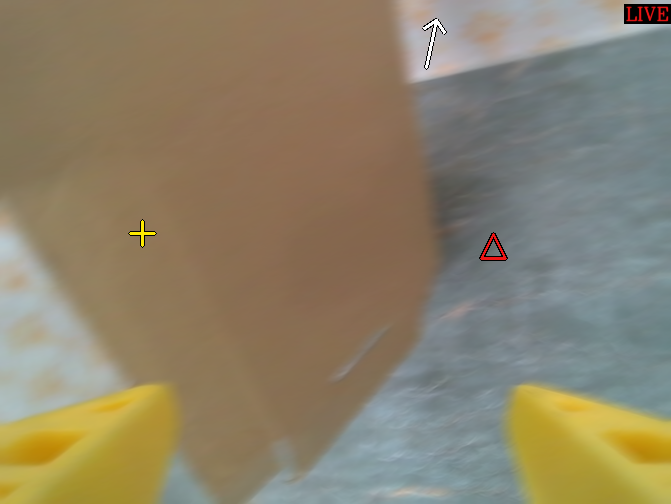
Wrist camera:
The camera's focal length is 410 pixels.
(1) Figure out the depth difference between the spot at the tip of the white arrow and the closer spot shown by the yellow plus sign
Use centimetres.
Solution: 37.6
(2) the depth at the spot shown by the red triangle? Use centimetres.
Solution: 43.5
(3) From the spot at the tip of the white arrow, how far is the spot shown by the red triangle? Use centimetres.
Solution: 32.5
